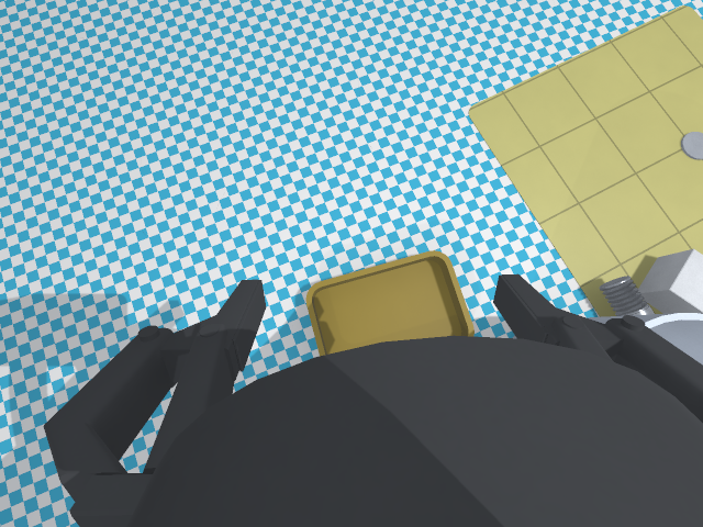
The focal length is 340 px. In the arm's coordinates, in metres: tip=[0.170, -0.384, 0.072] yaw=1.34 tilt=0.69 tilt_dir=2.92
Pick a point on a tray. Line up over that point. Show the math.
Tray: pixel (389, 304)
Going straight down, the gripper lands at: (365, 311)
Offset right in the picture ≈ 0.017 m
Offset up in the picture ≈ 0.005 m
Picture right, in the arm's axes = (cos(yaw), sin(yaw)) = (cos(1.34), sin(1.34)) = (0.229, 0.973)
Picture up, in the arm's axes = (-sin(yaw), cos(yaw)) = (-0.973, 0.229)
Move = offset right × picture right + offset up × picture up = 0.017 × (0.229, 0.973) + 0.005 × (-0.973, 0.229) = (-0.001, 0.018) m
New position = tip + move = (0.170, -0.384) + (-0.001, 0.018) = (0.169, -0.366) m
Distance to move = √((-0.001)² + 0.018²) = 0.018 m
Lined up before the move (within 0.02 m)? 0.018 < 0.02, so yes
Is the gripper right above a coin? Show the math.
Coin: pixel (693, 145)
Going straight down, the gripper lands at: (365, 311)
Offset right in the picture ≈ 0.267 m
Offset up in the picture ≈ 0.127 m
Picture right, in the arm's axes = (cos(yaw), sin(yaw)) = (cos(1.34), sin(1.34)) = (0.229, 0.973)
Picture up, in the arm's axes = (-sin(yaw), cos(yaw)) = (-0.973, 0.229)
Move = offset right × picture right + offset up × picture up = 0.267 × (0.229, 0.973) + 0.127 × (-0.973, 0.229) = (-0.062, 0.289) m
New position = tip + move = (0.170, -0.384) + (-0.062, 0.289) = (0.108, -0.095) m
Distance to move = √((-0.062)² + 0.289²) = 0.296 m
Lined up (within 0.02 m)? 0.296 ≥ 0.02, so no
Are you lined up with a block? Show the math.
Block: pixel (676, 283)
Going straight down, the gripper lands at: (365, 311)
Offset right in the picture ≈ 0.204 m
Offset up in the picture ≈ 0.013 m
Picture right, in the arm's axes = (cos(yaw), sin(yaw)) = (cos(1.34), sin(1.34)) = (0.229, 0.973)
Picture up, in the arm's axes = (-sin(yaw), cos(yaw)) = (-0.973, 0.229)
Move = offset right × picture right + offset up × picture up = 0.204 × (0.229, 0.973) + 0.013 × (-0.973, 0.229) = (0.034, 0.201) m
New position = tip + move = (0.170, -0.384) + (0.034, 0.201) = (0.204, -0.183) m
Distance to move = √(0.034² + 0.201²) = 0.204 m
Lined up (within 0.02 m)? 0.204 ≥ 0.02, so no
